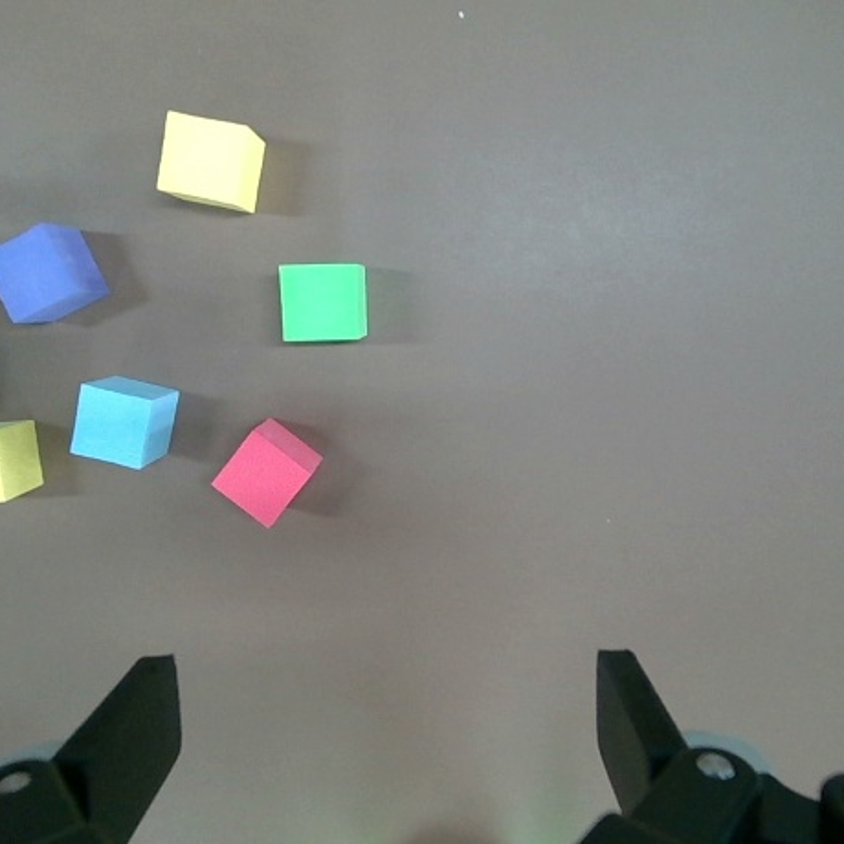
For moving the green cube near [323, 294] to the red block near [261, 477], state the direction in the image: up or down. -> down
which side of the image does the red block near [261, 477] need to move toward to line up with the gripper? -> right
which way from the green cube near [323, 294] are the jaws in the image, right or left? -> right
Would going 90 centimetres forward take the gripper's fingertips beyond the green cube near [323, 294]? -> yes
